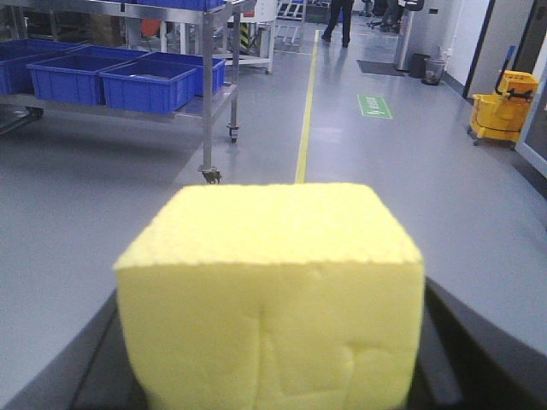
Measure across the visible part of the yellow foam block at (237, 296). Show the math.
Actual span ≈ 5.5 cm
Endpoints: (117, 296), (423, 296)
Apparent span = 423 - 117 = 306 px
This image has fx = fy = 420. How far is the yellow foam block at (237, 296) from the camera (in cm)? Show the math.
Depth = focal length * actual span / apparent span = 420 * 5.5 / 306 = 7.5 cm
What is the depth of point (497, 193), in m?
2.451
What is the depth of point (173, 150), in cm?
266.0
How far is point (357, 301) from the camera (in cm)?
7.5
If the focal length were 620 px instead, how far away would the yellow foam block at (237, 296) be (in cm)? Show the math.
Depth = focal length * actual span / apparent span = 620 * 5.5 / 306 = 11.1 cm
